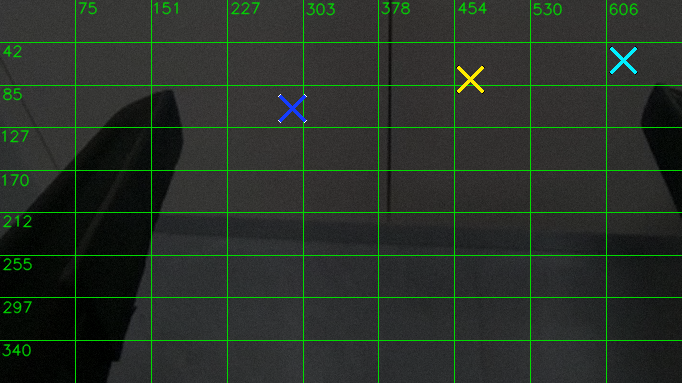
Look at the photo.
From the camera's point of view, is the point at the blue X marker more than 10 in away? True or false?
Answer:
True
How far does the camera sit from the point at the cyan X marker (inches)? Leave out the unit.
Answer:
22.5
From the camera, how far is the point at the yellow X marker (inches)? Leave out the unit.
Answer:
23.9
